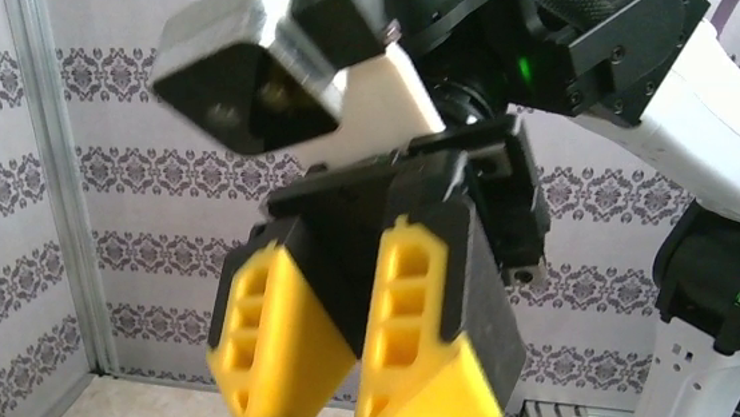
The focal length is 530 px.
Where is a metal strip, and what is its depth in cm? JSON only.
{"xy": [46, 68], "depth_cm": 72.1}
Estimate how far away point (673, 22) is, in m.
0.207
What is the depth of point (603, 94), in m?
0.216
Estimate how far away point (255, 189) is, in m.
0.759
